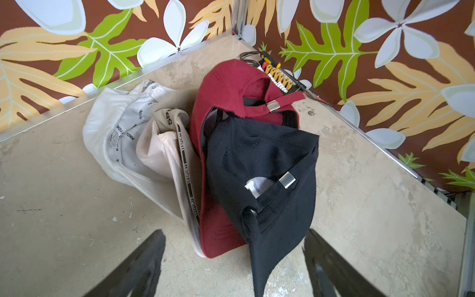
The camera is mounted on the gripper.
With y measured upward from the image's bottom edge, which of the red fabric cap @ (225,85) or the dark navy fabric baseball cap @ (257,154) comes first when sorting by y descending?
the red fabric cap
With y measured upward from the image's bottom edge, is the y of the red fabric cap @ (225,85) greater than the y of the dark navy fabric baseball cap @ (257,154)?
yes
